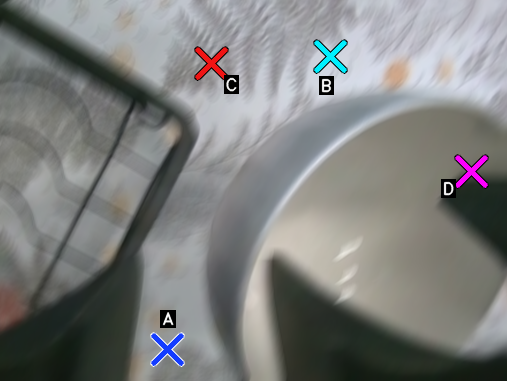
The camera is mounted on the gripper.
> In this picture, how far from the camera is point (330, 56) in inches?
13.7 in.
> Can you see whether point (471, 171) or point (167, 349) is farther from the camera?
Probably point (167, 349).
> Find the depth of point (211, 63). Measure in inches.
Close to 12.4 in.
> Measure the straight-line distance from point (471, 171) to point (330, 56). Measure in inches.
About 7.9 in.
